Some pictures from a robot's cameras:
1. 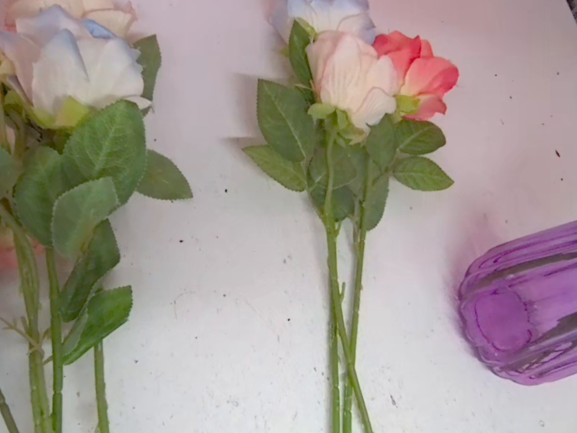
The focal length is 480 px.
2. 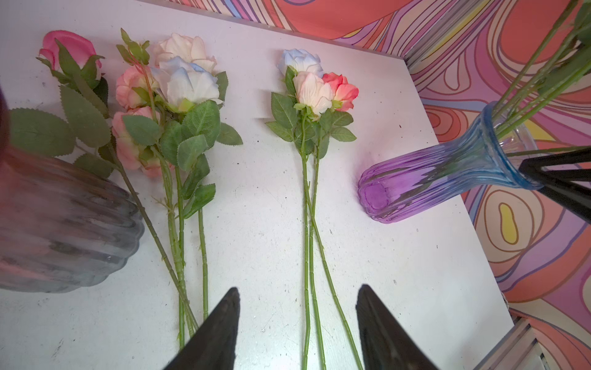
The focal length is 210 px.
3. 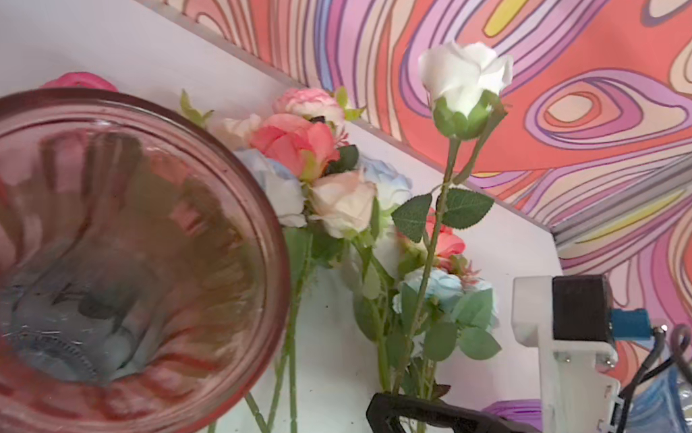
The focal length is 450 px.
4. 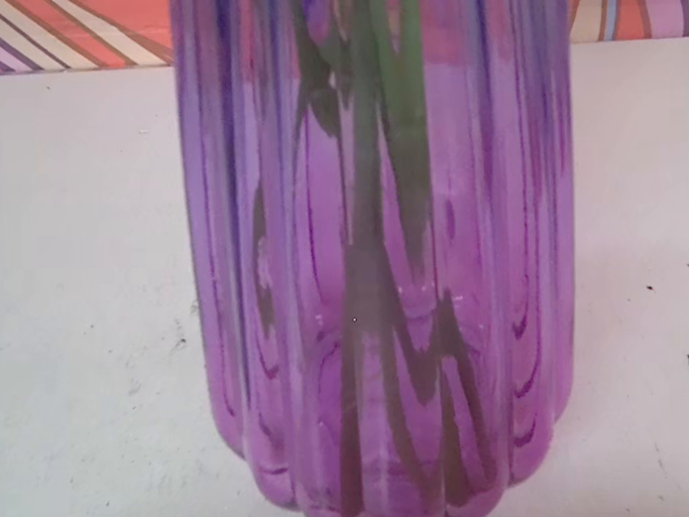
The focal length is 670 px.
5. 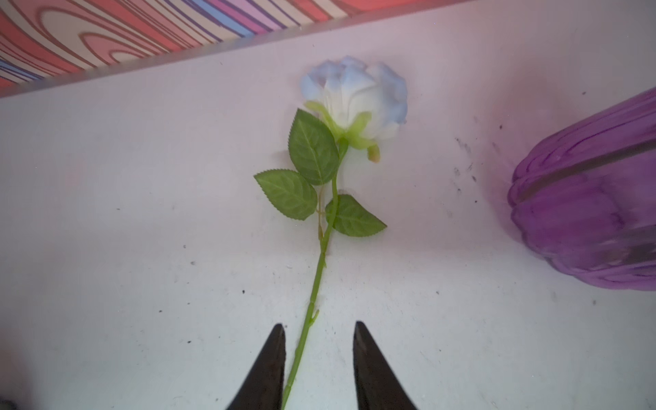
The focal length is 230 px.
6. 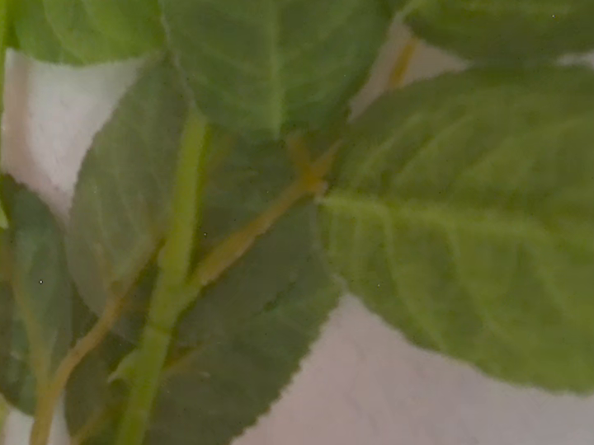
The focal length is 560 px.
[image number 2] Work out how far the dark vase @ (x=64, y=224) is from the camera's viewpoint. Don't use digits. thirteen centimetres
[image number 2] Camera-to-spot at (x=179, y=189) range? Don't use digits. twenty-four centimetres
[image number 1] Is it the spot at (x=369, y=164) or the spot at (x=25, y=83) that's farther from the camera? the spot at (x=369, y=164)
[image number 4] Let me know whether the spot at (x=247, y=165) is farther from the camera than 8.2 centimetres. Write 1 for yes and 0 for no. 1
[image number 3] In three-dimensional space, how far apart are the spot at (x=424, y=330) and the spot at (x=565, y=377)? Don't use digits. twenty-three centimetres
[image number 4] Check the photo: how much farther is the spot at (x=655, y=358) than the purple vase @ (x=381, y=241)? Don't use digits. nine centimetres
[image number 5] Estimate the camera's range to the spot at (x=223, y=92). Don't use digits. twenty-five centimetres
